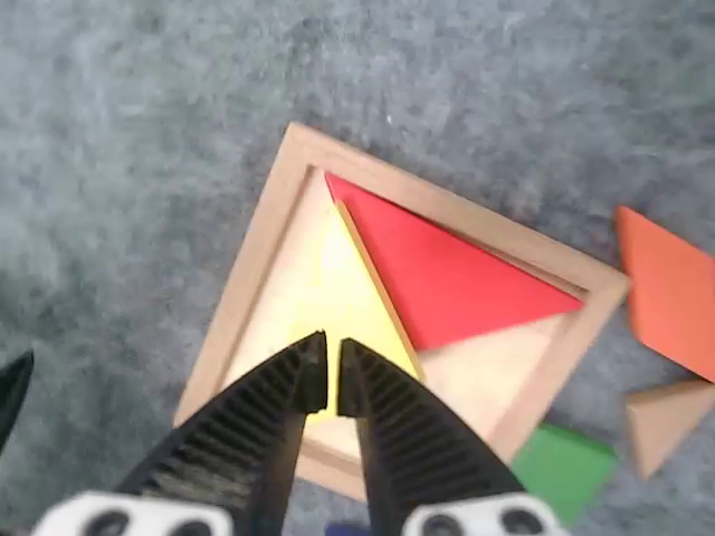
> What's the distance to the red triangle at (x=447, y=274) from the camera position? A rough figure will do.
around 170 mm
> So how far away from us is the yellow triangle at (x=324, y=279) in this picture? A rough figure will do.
around 166 mm
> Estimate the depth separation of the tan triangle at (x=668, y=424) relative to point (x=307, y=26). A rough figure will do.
around 29 mm
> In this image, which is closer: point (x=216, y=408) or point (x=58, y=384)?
point (x=216, y=408)
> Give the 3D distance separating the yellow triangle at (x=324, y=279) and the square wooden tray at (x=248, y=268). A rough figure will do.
around 30 mm
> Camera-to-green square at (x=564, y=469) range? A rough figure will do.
around 191 mm
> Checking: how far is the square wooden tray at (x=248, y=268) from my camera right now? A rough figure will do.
around 178 mm
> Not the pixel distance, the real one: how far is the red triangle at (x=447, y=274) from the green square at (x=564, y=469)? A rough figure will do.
around 91 mm
